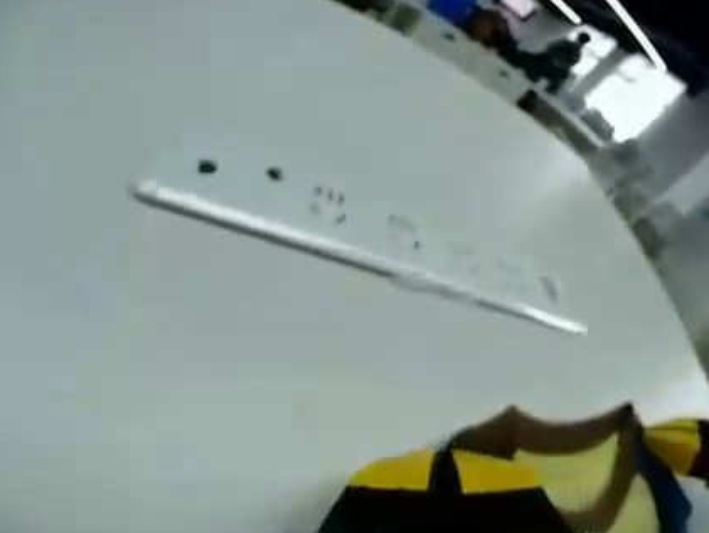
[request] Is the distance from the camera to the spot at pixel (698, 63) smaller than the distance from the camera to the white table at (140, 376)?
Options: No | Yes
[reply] No
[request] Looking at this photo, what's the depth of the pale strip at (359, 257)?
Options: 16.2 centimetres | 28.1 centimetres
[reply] 16.2 centimetres
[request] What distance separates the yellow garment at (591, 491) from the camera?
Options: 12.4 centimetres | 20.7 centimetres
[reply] 12.4 centimetres
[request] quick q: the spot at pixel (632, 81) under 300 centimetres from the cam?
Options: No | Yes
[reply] No
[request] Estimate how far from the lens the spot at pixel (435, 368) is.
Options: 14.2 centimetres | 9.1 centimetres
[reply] 14.2 centimetres
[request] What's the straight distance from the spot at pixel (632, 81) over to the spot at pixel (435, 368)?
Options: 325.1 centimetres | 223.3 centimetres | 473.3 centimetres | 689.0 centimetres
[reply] 689.0 centimetres
